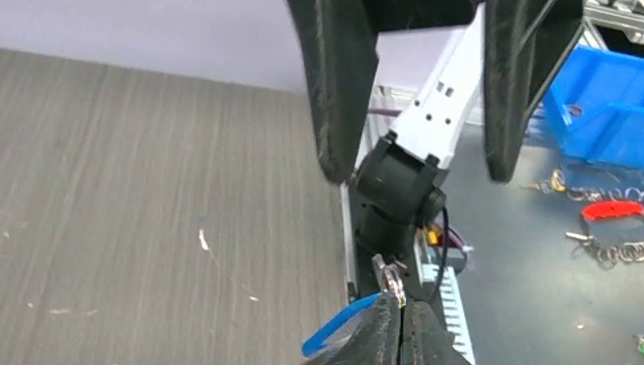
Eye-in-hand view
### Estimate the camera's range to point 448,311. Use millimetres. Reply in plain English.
Estimated at 605 mm.

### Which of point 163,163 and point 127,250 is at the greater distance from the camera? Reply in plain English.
Point 163,163, I'd say.

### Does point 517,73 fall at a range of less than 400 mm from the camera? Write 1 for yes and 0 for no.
1

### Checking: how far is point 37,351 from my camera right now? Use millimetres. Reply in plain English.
Depth: 512 mm.

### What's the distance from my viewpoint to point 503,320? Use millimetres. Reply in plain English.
608 mm from the camera.

